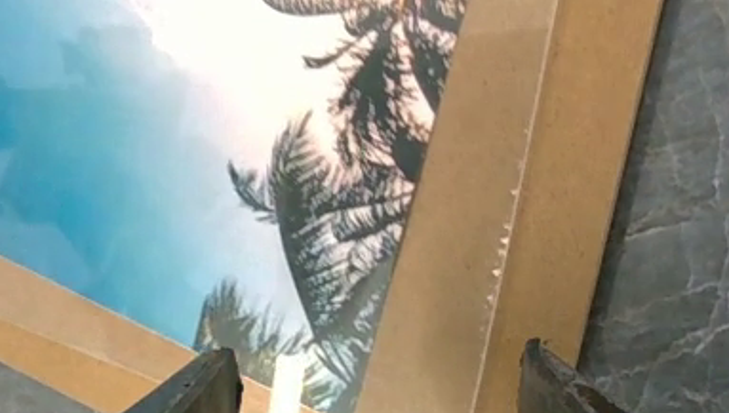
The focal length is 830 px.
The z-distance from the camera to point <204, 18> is 0.231 m.
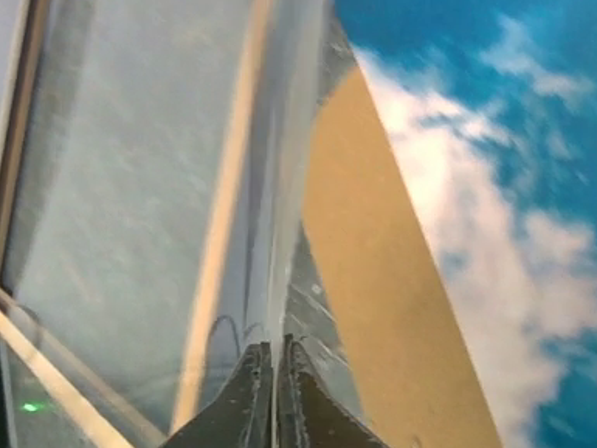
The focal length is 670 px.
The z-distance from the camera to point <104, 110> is 0.422 m.
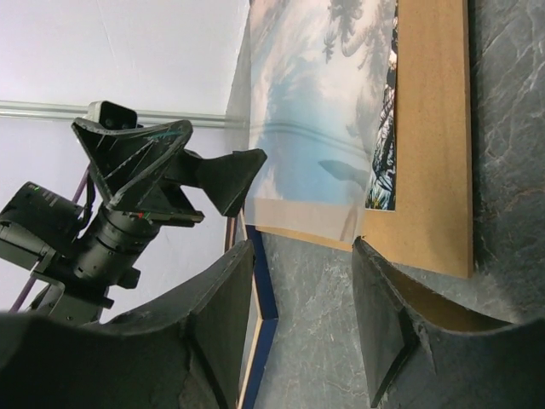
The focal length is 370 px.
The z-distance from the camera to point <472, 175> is 0.129 m.
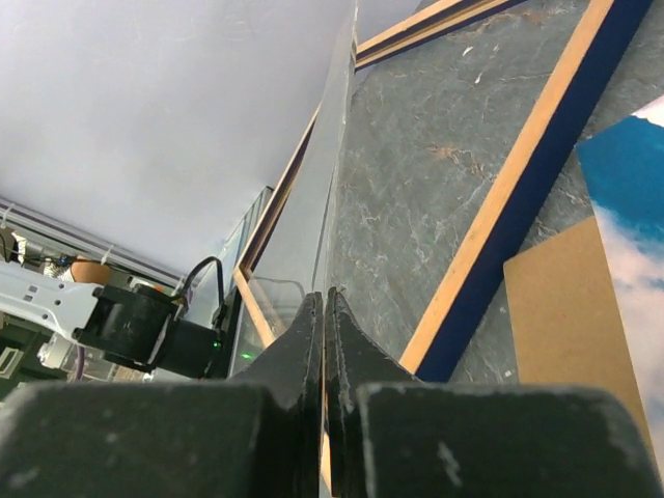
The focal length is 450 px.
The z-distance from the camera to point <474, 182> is 0.265 m.
